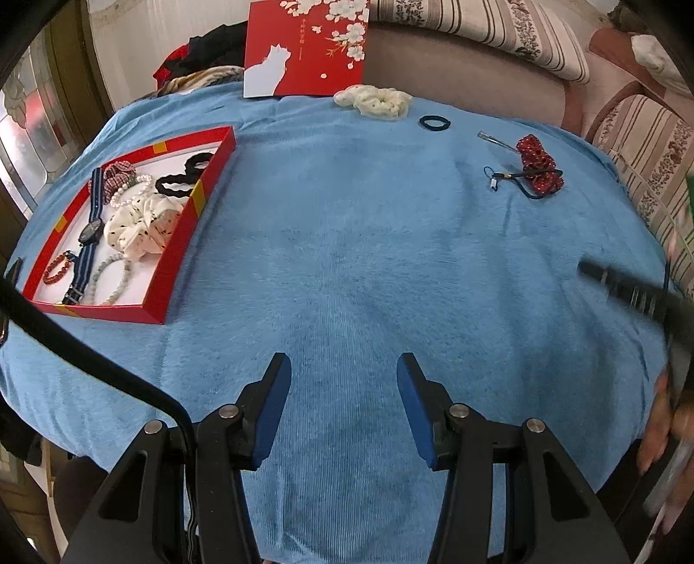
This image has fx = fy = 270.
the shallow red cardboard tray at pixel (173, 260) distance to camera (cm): 18
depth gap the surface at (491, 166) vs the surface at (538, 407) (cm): 15
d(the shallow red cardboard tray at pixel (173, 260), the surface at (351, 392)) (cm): 17
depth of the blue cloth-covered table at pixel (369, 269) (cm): 20
